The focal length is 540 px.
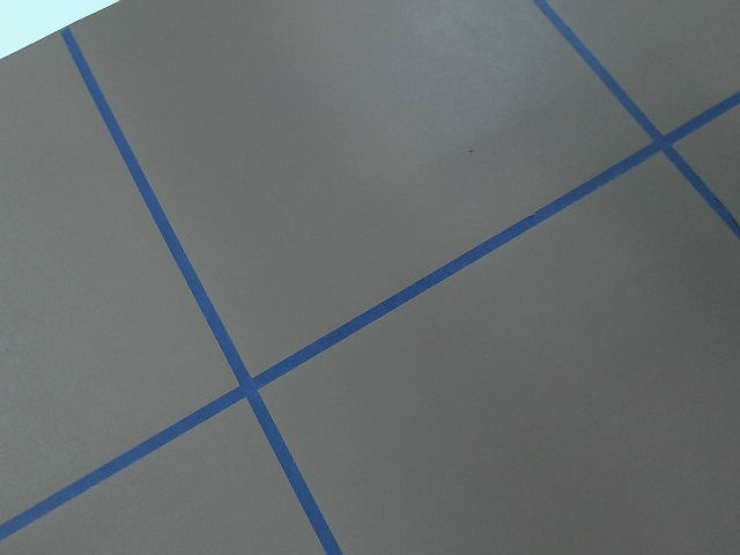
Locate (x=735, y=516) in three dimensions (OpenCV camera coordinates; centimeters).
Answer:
(25.9, 16.7, 37.9)

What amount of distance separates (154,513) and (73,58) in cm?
41.6

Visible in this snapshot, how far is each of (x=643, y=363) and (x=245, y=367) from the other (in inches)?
12.06

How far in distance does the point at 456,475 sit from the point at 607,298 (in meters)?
0.182

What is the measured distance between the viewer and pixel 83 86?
0.497 meters

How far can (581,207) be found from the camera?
447mm

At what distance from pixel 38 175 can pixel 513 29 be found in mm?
448

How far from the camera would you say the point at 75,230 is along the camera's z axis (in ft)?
1.499

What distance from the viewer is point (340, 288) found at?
43.6 cm

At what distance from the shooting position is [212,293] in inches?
17.25

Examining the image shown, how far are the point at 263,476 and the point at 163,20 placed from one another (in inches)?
16.84

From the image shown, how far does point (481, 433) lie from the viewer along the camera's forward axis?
0.401 metres

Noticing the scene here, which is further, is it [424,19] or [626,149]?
[424,19]

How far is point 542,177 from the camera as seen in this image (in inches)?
17.94

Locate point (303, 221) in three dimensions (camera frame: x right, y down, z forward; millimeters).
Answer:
(-56, -50, 453)

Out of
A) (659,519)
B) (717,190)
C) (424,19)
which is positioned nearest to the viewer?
(659,519)

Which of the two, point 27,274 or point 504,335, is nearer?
point 504,335

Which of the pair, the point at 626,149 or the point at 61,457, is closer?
the point at 61,457

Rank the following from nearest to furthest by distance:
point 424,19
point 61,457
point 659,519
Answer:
point 659,519 → point 61,457 → point 424,19

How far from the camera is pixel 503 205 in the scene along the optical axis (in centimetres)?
45.0

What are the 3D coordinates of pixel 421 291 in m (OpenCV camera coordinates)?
(0.041, 0.009, 0.433)

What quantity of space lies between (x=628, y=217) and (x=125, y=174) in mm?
430

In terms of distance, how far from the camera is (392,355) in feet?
1.376
